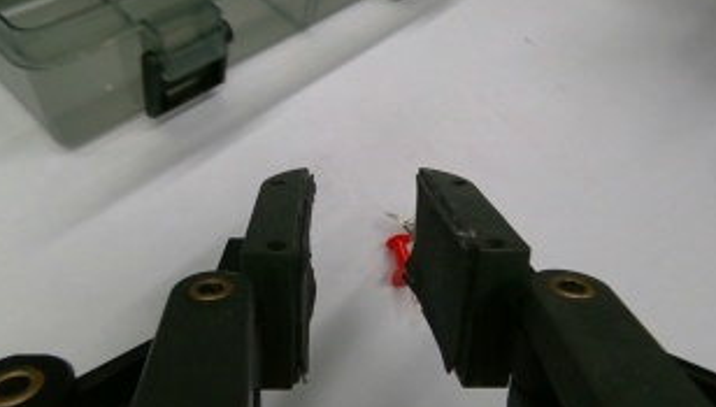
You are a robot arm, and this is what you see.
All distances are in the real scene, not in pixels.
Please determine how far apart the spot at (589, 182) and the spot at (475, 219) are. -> approximately 11.4 cm
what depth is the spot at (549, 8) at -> approximately 24.0 cm
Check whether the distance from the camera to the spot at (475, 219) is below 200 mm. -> yes
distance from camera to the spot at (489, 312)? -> approximately 8.0 cm
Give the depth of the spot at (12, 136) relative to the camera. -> approximately 13.8 cm
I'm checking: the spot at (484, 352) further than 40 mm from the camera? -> yes
